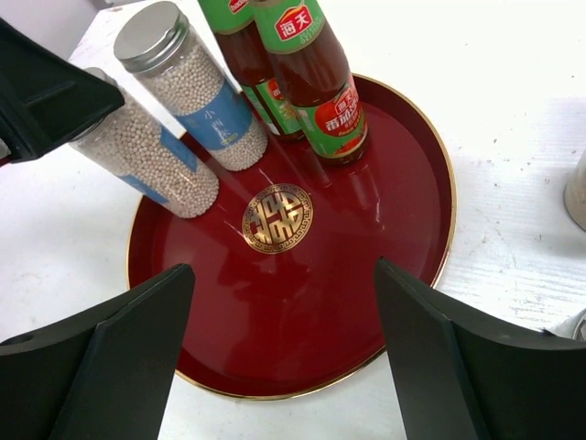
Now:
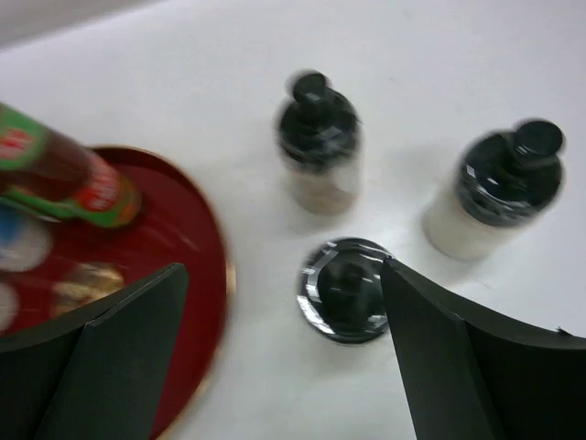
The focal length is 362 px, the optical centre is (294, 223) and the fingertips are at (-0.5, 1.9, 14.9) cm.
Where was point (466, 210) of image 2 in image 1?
out of view
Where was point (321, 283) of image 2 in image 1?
out of view
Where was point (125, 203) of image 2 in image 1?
[352, 137]
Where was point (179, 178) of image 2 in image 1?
[419, 130]
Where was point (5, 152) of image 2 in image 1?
[283, 29]
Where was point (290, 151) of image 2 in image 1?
out of view
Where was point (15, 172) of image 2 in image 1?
[277, 59]
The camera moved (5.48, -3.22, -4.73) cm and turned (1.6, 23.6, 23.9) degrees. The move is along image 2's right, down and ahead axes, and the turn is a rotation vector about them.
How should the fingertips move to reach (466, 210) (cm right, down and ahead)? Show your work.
Match in image 1: out of view, so can't triangulate
Depth ≈ 23.2 cm
Right of the camera = (x - centre x) × depth / focal length = (466 - 294) × 23.2 / 362 = 11.0 cm
Down from the camera = (y - centre y) × depth / focal length = (210 - 223) × 23.2 / 362 = -0.8 cm
From the fingertips = (right, down, depth) - fingertips = (11.0, -0.8, 23.2) - (-0.5, 1.9, 14.9) = (11.5, -2.7, 8.3) cm
Between the fingers? no
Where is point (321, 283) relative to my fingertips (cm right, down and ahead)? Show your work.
Match in image 1: out of view, so can't triangulate
Depth ≈ 21.0 cm
Right of the camera = (x - centre x) × depth / focal length = (321 - 294) × 21.0 / 362 = 1.6 cm
Down from the camera = (y - centre y) × depth / focal length = (283 - 223) × 21.0 / 362 = 3.5 cm
From the fingertips = (right, down, depth) - fingertips = (1.6, 3.5, 21.0) - (-0.5, 1.9, 14.9) = (2.1, 1.6, 6.1) cm
Between the fingers? no
